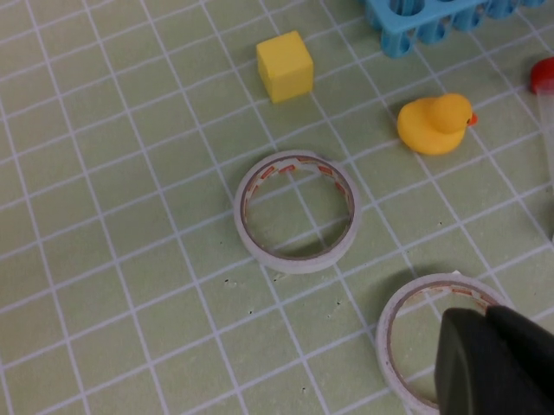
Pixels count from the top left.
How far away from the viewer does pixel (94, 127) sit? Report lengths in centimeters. ~45.2 centimetres.
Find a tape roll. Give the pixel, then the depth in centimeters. (402, 337), 36.7 centimetres
